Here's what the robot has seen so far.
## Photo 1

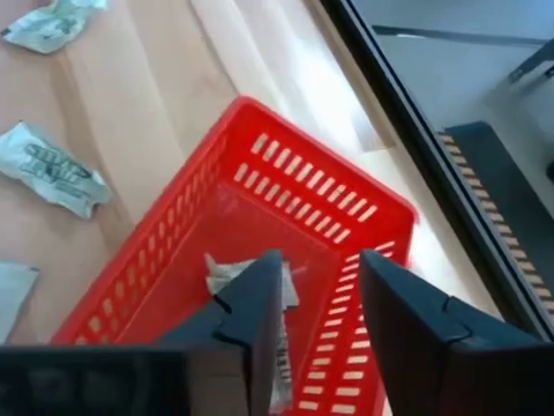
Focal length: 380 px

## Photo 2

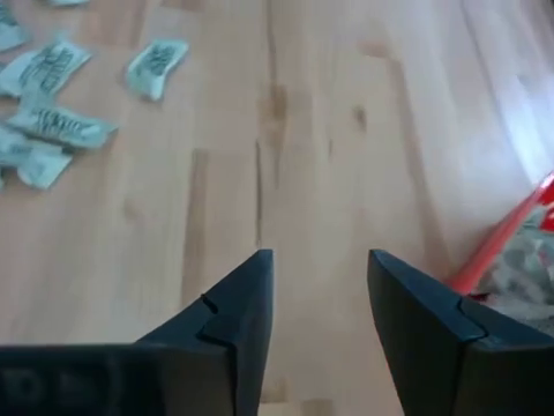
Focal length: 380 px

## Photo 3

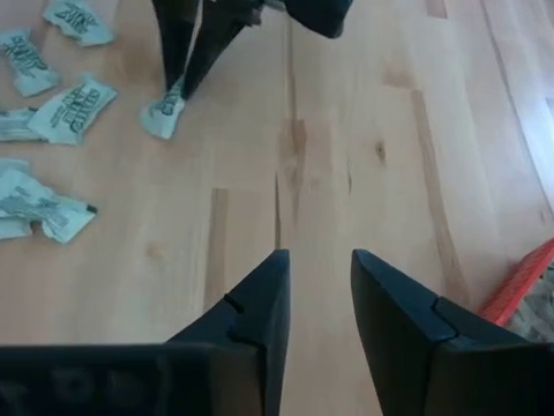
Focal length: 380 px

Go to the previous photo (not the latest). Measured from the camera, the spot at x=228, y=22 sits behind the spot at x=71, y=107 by 0.059 metres.
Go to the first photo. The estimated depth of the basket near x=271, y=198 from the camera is 0.220 metres.
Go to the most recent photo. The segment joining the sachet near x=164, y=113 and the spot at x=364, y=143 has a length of 0.150 metres.
